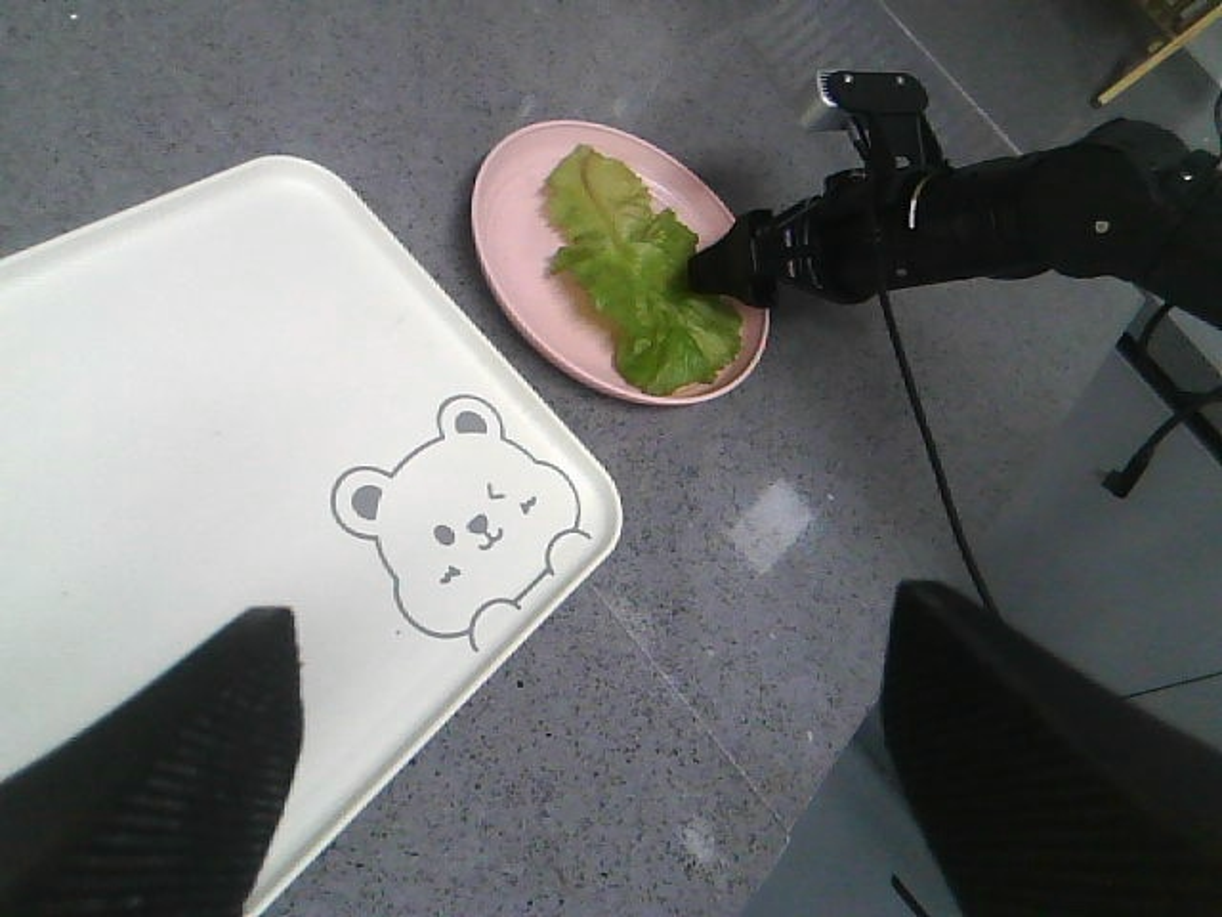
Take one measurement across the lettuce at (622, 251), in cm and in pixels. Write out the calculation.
True span ≈ 16.3 cm
Edge pixels: (562, 161), (709, 381)
Apparent span = √((709 - 562)² + (381 - 161)²) = 265 px
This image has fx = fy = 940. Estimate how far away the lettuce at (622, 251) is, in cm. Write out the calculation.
Distance = focal length × true span / apparent span = 940 × 16.3 / 265 = 57.8 cm
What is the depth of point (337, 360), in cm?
45.6
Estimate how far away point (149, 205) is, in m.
0.439
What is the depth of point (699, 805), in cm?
44.3
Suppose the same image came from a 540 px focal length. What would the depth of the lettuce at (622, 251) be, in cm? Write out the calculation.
Distance = focal length × true span / apparent span = 540 × 16.3 / 265 = 33.2 cm
